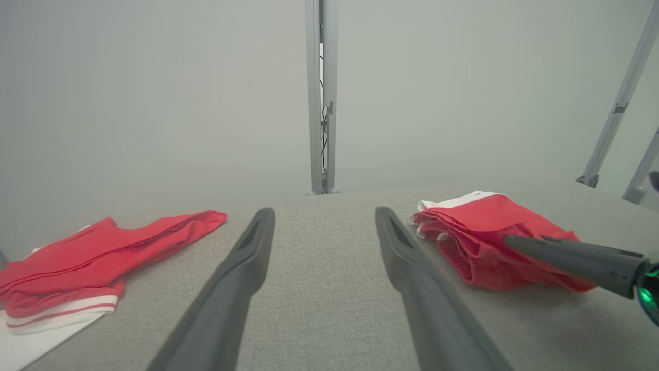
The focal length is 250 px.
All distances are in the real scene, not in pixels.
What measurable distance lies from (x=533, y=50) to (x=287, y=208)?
0.81 m

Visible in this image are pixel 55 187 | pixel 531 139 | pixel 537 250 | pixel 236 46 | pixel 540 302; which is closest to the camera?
pixel 537 250

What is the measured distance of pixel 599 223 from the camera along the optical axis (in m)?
0.36

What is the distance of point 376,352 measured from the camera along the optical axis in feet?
0.66

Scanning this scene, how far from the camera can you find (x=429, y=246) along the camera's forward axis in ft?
1.02

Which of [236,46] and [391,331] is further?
[236,46]

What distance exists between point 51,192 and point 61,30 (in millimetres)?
408

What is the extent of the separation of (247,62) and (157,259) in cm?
48.7

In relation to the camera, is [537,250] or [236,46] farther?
[236,46]

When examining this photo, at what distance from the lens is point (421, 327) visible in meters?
0.07

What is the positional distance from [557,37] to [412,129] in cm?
47.7

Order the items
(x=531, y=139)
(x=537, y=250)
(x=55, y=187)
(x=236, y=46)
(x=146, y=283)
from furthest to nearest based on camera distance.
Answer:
(x=531, y=139)
(x=55, y=187)
(x=236, y=46)
(x=146, y=283)
(x=537, y=250)

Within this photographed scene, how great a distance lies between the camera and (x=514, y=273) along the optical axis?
9.55 inches

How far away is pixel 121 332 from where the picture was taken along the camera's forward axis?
21.9 cm

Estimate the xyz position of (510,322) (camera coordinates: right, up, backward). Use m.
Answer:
(0.165, -0.114, -0.222)

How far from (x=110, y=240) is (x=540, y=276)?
465mm

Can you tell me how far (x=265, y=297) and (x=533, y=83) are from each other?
0.93 meters

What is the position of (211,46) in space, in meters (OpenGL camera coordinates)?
(-0.261, 0.340, -0.563)

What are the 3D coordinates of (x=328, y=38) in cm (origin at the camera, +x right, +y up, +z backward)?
(0.1, 38.2, -60.6)

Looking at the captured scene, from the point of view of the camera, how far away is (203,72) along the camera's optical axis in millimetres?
584

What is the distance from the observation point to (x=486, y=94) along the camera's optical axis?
28.30 inches

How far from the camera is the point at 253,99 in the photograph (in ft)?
2.06

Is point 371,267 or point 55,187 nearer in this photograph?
point 371,267
